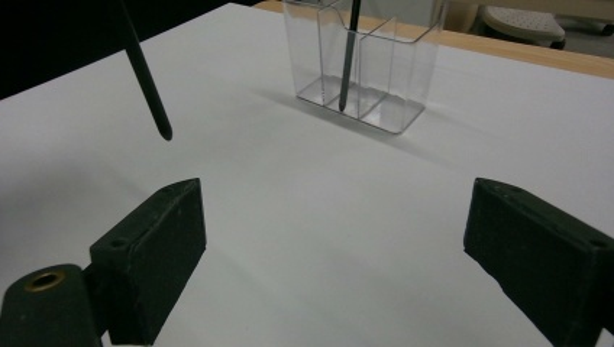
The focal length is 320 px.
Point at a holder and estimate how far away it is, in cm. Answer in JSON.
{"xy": [396, 46], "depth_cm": 23.1}
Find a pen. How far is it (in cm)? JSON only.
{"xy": [355, 15], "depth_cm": 28.3}
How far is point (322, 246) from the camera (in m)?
0.214
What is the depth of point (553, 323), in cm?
6.8
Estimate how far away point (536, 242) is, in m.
0.071
